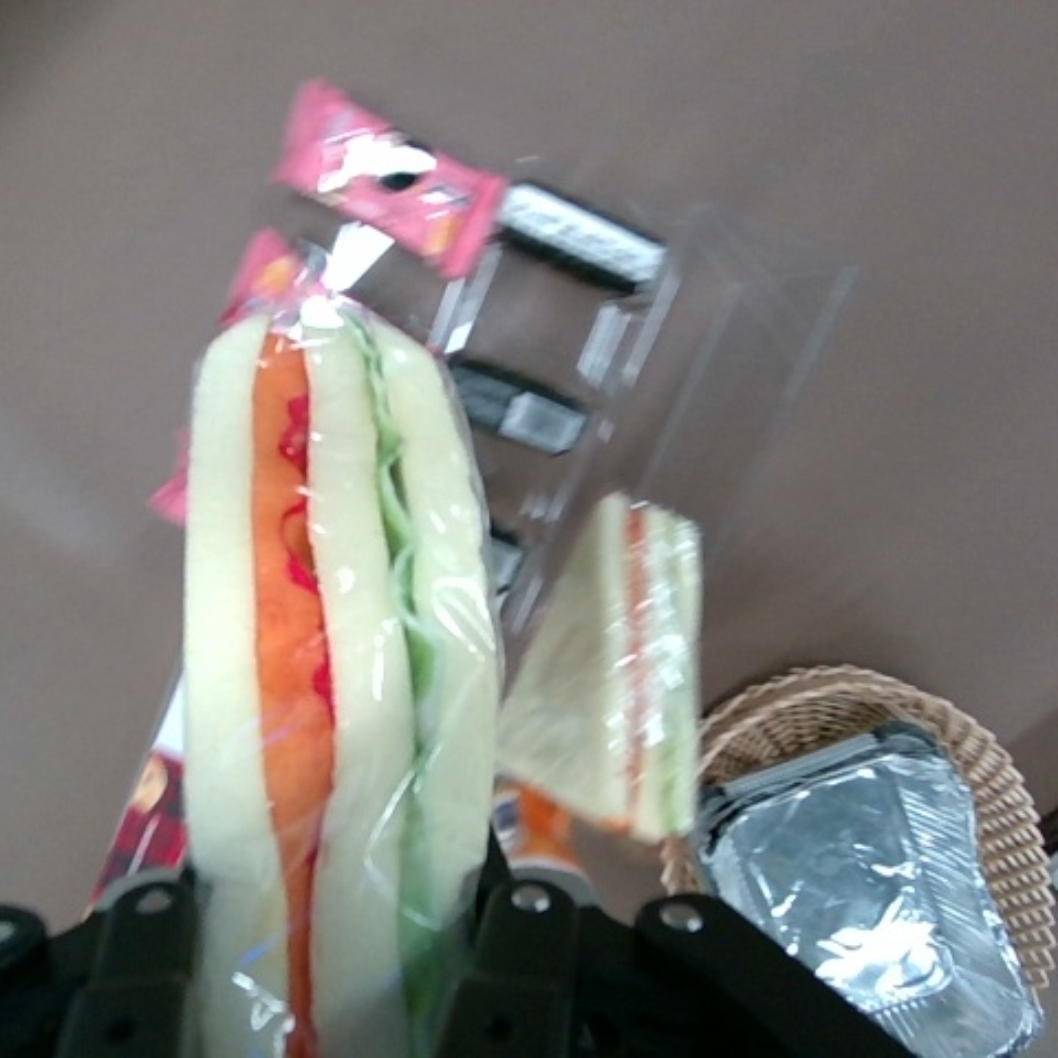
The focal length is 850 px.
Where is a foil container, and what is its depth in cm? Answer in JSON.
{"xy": [843, 849], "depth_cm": 53.1}
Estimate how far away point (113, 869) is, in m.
0.503
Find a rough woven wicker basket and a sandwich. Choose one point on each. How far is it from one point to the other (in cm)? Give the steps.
Rough woven wicker basket: pixel (805, 710), depth ≈ 52.8 cm
Sandwich: pixel (344, 662), depth ≈ 13.0 cm
Difference in the image plane ≈ 27.1 cm
Depth difference = 52.8 - 13.0 = 39.8 cm
Distance = √(difference in the image plane² + depth difference²) = √(27.1² + 39.8²) = 48.2 cm
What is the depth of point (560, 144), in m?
0.505
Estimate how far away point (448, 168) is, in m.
0.451
